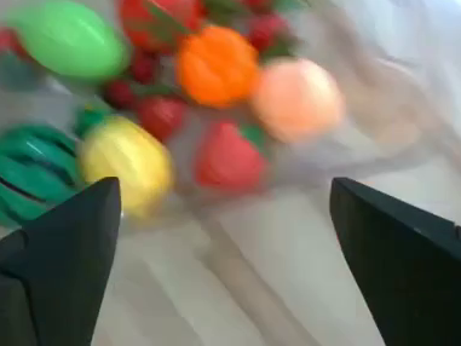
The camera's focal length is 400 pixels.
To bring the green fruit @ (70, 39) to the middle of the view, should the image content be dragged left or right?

right

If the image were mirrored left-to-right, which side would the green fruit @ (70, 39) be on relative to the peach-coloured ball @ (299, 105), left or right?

right

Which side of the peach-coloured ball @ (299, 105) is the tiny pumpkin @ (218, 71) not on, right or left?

right

